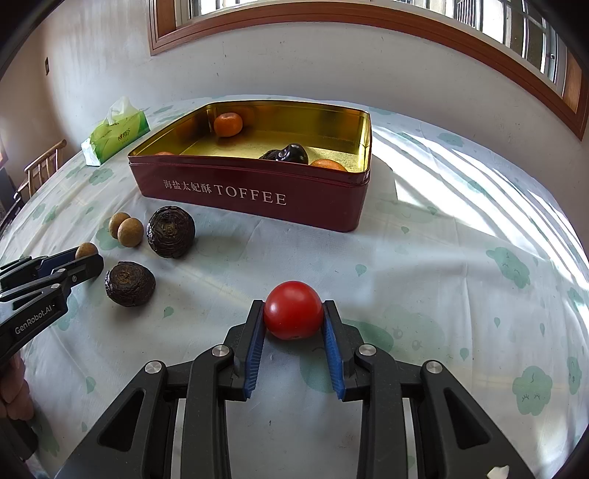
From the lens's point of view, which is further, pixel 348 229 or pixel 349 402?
pixel 348 229

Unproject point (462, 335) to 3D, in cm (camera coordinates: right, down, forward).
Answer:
(11.2, 5.7, 11.2)

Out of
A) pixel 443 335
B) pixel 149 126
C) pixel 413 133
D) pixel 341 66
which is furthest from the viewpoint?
pixel 341 66

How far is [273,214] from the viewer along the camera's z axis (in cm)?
17.6

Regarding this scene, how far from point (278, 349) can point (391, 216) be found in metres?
0.14

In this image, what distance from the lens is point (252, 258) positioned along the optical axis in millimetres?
154

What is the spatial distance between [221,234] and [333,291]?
0.09m

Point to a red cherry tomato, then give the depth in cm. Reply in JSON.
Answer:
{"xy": [293, 315], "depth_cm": 10.2}

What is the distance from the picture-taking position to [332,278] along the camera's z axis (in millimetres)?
144

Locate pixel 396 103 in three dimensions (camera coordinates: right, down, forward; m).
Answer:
(0.269, -0.385, 0.459)

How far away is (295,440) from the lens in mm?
82

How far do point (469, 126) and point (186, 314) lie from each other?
2.328 ft

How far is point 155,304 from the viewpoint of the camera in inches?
5.07

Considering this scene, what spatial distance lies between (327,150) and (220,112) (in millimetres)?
177

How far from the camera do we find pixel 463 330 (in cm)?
11.4

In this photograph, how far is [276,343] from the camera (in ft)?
0.38

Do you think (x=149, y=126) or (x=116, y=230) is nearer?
(x=116, y=230)

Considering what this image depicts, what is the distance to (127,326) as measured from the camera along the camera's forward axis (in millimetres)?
116
